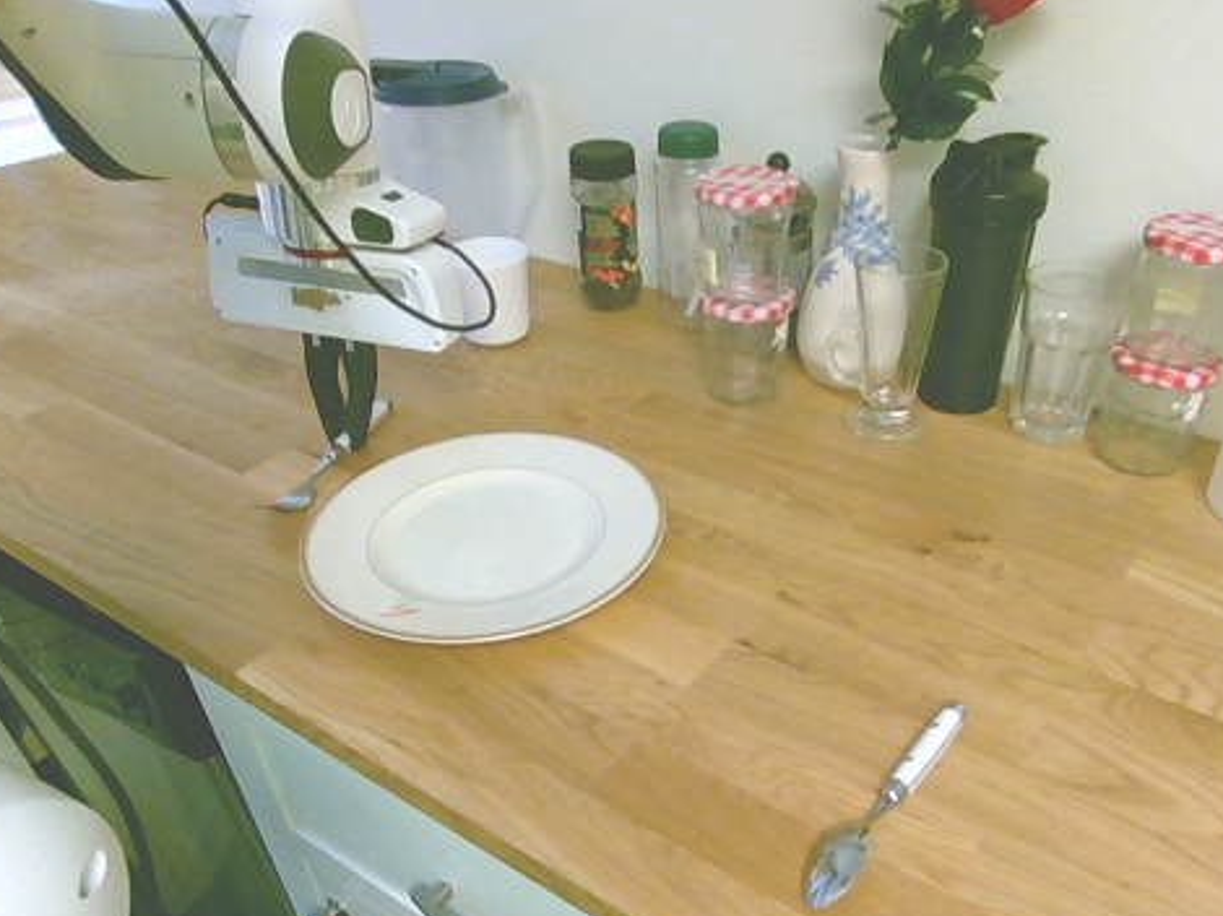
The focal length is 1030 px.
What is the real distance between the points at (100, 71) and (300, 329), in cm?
23.2
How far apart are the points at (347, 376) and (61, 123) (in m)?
0.254
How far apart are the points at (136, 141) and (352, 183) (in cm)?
14.4
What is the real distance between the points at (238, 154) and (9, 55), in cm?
11.7
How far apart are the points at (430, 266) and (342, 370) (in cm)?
12.7
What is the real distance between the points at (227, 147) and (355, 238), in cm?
12.0
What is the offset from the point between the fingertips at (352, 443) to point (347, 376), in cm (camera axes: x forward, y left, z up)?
-4.5, -1.1, 4.8
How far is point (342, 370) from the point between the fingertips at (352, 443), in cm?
6.9
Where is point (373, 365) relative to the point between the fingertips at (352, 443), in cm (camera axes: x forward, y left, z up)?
-3.7, -3.0, 5.7
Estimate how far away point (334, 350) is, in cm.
81.9
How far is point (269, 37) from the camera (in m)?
0.603
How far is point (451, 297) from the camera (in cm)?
77.4
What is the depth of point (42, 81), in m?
0.572
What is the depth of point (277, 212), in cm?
72.6
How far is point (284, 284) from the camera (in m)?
0.783
